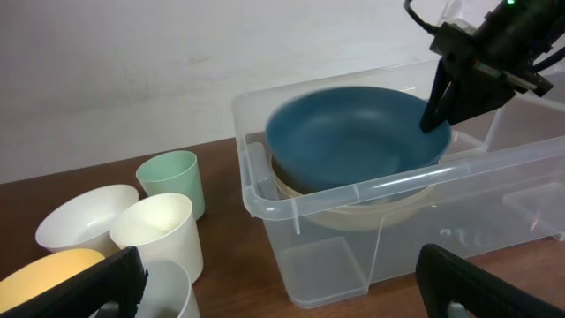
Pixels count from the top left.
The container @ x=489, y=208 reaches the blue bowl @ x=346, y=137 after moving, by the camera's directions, 9.9 centimetres left, 7.1 centimetres up and 11.8 centimetres forward.
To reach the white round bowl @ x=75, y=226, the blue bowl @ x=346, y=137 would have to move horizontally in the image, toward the left.
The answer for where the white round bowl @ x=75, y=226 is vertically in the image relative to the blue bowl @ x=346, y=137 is down.
